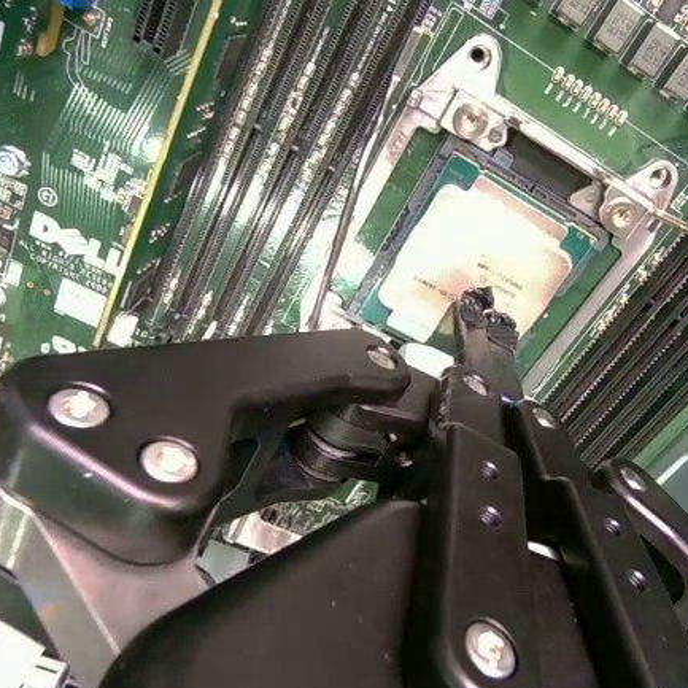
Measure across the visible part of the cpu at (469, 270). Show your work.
Actual size ≈ 4.3 cm
Opposite edges: (411, 234), (540, 315)
Apparent size = √((540 - 411)² + (315 - 234)²) = 152 px
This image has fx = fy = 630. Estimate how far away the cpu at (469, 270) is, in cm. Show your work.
Distance = focal length · actual size / apparent size = 630 · 4.3 / 152 = 17.8 cm
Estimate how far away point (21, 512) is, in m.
0.066
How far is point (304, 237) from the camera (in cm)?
17.2
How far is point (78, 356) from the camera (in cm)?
7.6
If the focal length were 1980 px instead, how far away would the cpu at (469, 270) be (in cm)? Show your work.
Distance = focal length · actual size / apparent size = 1980 · 4.3 / 152 = 56.0 cm
